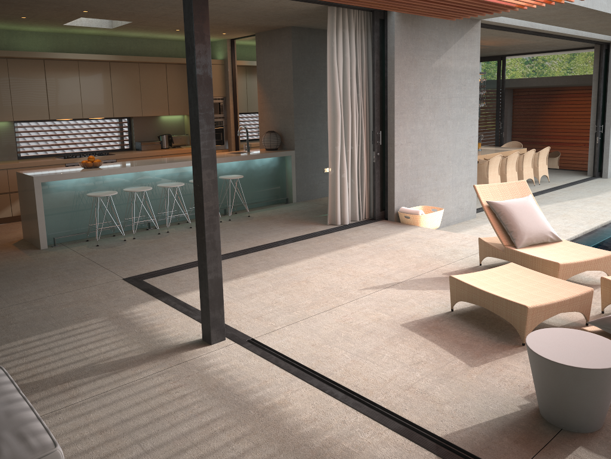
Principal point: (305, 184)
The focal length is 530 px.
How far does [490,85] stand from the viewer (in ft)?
52.0

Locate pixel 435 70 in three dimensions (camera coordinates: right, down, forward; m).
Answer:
(1.93, -1.71, 7.85)

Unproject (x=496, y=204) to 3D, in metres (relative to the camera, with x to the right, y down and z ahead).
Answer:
(1.91, 0.19, 5.27)

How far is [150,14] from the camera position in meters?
7.25

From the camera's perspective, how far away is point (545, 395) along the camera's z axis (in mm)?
2746

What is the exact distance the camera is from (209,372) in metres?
3.36

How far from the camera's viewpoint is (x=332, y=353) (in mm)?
3612

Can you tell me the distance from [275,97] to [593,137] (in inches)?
340

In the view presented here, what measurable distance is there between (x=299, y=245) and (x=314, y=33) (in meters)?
4.25

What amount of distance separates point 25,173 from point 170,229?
1.94m

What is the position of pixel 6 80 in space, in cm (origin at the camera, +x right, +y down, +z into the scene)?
(-455, -159, 802)

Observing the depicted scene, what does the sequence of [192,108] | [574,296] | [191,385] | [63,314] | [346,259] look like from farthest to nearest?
[346,259], [63,314], [574,296], [192,108], [191,385]

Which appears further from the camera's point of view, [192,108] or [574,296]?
[574,296]

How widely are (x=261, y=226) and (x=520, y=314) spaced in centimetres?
431

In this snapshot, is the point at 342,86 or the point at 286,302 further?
the point at 342,86

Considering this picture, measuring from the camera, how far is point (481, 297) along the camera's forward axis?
395cm

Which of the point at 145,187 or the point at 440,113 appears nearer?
the point at 145,187

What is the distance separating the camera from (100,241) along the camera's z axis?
6760 millimetres

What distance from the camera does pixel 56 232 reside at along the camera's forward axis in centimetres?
671

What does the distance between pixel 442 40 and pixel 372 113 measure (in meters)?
1.64

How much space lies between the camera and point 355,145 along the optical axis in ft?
24.1

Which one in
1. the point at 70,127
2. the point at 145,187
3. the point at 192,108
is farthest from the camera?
the point at 70,127

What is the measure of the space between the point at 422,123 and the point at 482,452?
18.7 feet
